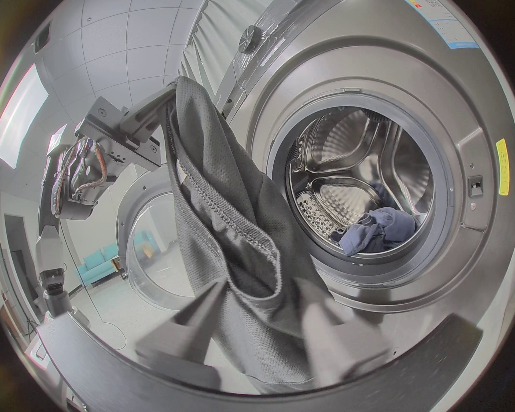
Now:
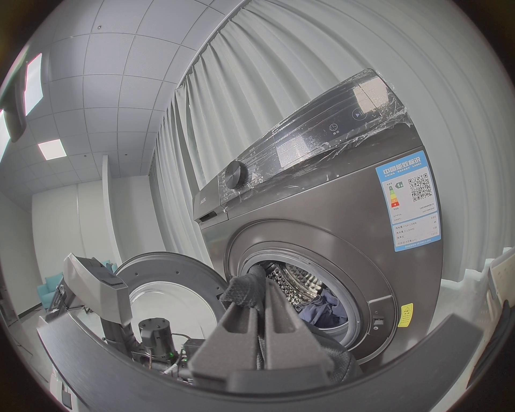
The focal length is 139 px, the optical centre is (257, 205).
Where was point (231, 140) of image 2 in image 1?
hidden
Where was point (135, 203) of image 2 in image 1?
hidden
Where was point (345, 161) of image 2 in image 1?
out of view
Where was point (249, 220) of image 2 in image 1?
[271, 78]
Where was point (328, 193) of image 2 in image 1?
out of view
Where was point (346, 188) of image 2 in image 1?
out of view
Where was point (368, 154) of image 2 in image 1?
out of view
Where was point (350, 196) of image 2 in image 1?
out of view
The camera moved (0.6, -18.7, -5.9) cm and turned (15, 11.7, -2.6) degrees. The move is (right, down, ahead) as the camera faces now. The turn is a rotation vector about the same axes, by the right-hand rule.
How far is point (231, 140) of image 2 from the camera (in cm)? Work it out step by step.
Match in image 1: hidden, so can't triangulate
Depth ≈ 102.5 cm
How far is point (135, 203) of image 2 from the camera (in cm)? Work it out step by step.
Match in image 1: hidden, so can't triangulate
Depth ≈ 294.5 cm
